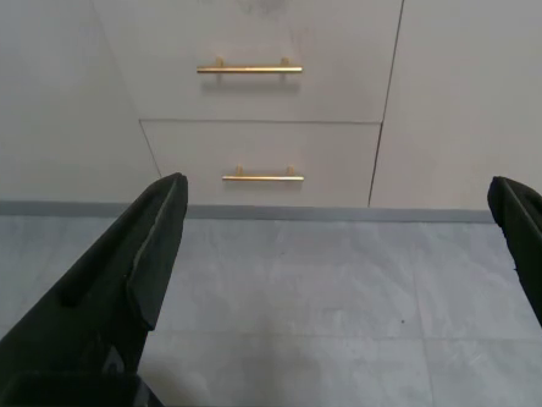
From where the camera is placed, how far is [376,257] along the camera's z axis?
90.2 cm

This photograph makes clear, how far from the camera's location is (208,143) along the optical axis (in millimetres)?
796

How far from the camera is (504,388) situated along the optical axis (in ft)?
2.348

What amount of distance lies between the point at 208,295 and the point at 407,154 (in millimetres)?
519

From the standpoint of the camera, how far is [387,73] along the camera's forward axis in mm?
641

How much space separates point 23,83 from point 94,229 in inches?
16.98

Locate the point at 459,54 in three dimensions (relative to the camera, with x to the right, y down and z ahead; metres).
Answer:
(0.301, -0.238, 0.605)

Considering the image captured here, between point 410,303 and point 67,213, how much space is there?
87.8 centimetres

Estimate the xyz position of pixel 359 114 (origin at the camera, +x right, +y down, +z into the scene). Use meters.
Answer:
(0.161, -0.162, 0.711)

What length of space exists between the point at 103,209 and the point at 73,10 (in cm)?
55.6

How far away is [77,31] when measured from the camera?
62.9cm

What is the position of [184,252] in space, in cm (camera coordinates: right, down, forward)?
(-20.0, 11.5, 96.6)

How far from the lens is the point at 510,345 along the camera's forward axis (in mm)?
757

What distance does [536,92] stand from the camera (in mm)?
645

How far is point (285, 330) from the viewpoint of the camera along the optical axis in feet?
2.709

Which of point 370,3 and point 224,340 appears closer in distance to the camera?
point 370,3

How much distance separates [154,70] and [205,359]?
0.552 meters

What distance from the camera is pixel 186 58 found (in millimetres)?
649

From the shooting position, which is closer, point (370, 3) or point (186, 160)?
point (370, 3)

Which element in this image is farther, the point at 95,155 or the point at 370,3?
the point at 95,155

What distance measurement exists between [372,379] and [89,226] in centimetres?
77.4
